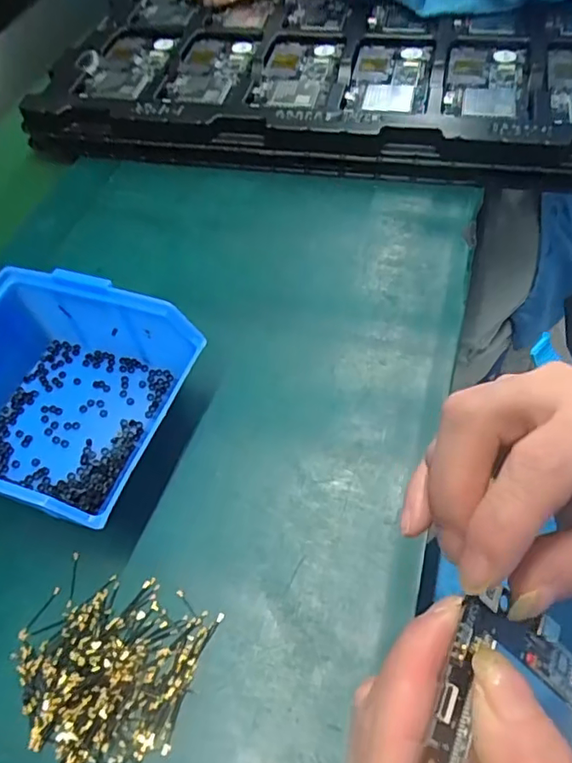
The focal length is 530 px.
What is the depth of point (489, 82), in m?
0.454
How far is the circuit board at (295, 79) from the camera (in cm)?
48.9
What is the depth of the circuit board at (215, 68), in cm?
50.1
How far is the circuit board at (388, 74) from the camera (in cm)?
47.3
